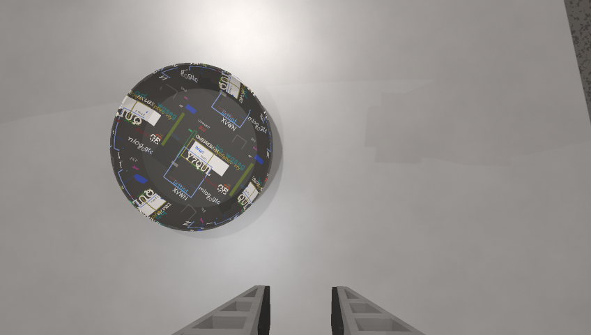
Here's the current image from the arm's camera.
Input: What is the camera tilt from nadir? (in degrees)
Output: 5 deg.
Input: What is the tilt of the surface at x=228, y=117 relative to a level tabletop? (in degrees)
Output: 0 deg.
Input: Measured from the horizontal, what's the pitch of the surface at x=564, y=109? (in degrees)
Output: 0 deg.
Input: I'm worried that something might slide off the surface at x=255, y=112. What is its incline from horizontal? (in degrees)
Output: 50 deg.
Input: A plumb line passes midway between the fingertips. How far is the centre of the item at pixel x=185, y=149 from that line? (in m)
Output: 0.115 meters.
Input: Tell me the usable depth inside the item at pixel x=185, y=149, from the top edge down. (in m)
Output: 0.019 meters.
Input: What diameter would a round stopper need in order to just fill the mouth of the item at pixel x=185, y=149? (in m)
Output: 0.133 meters.
